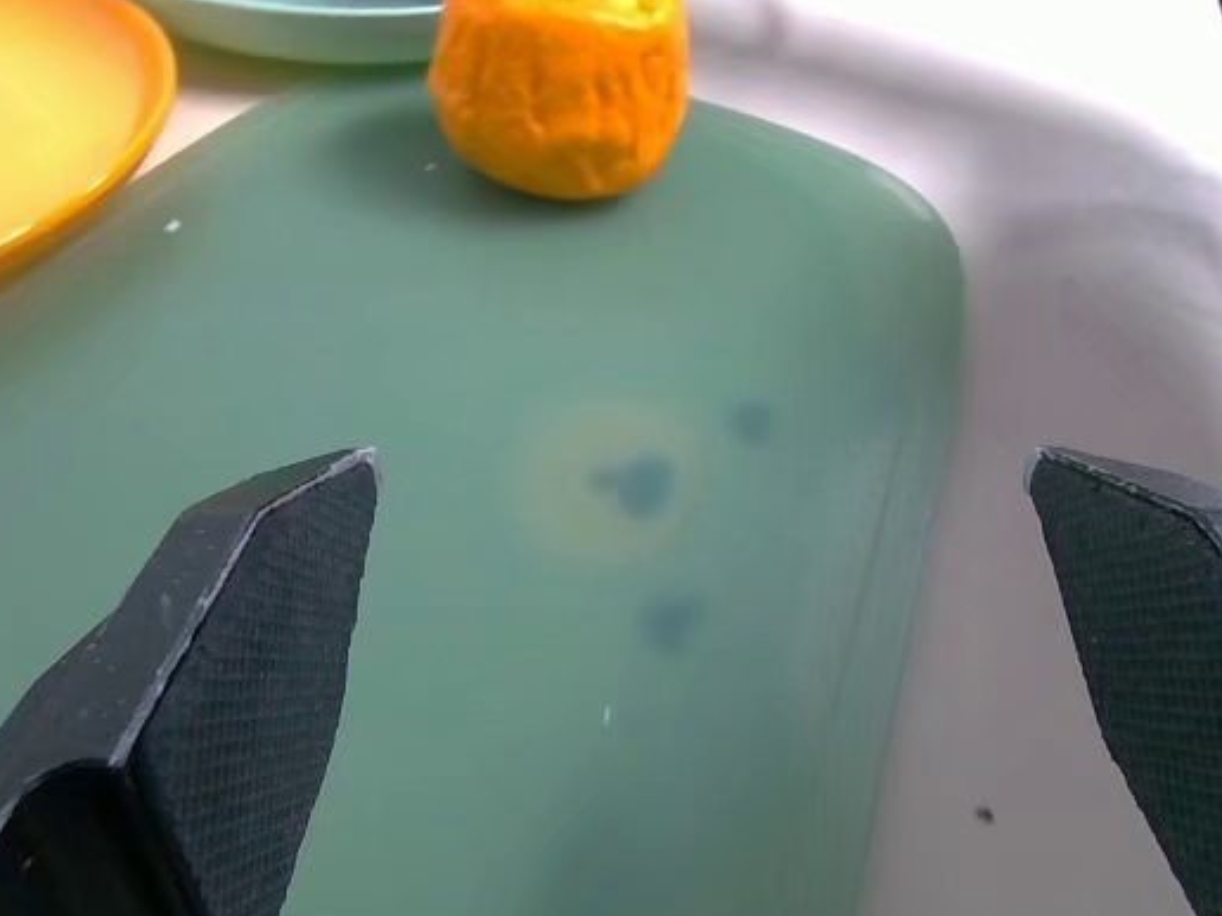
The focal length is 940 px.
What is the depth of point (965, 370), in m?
0.221
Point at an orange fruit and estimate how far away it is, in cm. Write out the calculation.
Position in the image: (557, 72)
Edge pixels: (432, 60), (688, 76)
Size in pixels = √((688 − 432)² + (76 − 60)²) = 256 px
True size ≈ 6.6 cm
Depth = focal length × true size ÷ size in pixels = 940 × 6.6 ÷ 256 = 24.2 cm
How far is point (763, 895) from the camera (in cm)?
13.2
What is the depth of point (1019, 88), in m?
0.340
